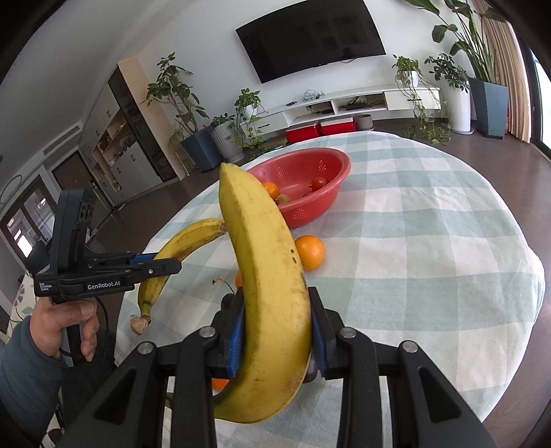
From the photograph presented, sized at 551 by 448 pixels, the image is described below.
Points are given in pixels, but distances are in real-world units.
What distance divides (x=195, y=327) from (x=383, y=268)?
219mm

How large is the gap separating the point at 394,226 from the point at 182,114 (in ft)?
9.18

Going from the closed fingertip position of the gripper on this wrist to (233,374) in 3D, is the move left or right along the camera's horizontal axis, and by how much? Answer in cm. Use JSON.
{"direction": "left", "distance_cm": 1.7}

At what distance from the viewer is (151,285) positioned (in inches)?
7.95

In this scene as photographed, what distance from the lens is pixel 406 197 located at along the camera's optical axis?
0.25m

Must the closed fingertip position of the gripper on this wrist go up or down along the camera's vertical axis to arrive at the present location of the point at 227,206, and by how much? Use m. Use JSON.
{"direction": "up", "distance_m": 0.055}

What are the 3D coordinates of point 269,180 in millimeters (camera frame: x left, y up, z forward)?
(13, 108, 378)

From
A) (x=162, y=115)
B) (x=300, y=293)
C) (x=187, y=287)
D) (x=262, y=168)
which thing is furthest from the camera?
(x=162, y=115)

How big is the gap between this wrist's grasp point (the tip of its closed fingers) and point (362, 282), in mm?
103

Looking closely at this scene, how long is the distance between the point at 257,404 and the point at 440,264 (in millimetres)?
198

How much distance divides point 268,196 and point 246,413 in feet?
0.38

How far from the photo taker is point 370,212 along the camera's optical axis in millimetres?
255

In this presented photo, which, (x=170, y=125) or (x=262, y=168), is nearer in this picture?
(x=262, y=168)

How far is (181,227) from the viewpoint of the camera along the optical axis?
0.44m

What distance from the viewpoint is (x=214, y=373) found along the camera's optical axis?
0.07 metres

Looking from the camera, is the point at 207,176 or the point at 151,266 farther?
the point at 207,176

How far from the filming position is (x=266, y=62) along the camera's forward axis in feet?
5.35

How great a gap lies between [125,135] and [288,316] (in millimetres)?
4269

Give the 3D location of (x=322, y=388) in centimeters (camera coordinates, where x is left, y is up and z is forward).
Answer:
(-3.6, -11.5, 13.1)

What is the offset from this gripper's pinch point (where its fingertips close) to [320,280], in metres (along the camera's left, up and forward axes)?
(-0.045, -0.006, 0.084)

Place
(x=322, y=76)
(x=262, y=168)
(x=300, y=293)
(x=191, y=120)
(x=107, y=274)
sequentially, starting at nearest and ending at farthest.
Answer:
(x=300, y=293) → (x=107, y=274) → (x=262, y=168) → (x=322, y=76) → (x=191, y=120)

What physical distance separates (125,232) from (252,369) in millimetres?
3185

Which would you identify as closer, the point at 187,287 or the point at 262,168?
the point at 187,287

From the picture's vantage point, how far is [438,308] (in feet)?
0.45

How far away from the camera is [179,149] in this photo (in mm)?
2672

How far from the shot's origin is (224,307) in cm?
20.8

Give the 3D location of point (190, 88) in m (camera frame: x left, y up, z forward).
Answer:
(1.105, 1.943, 2.048)
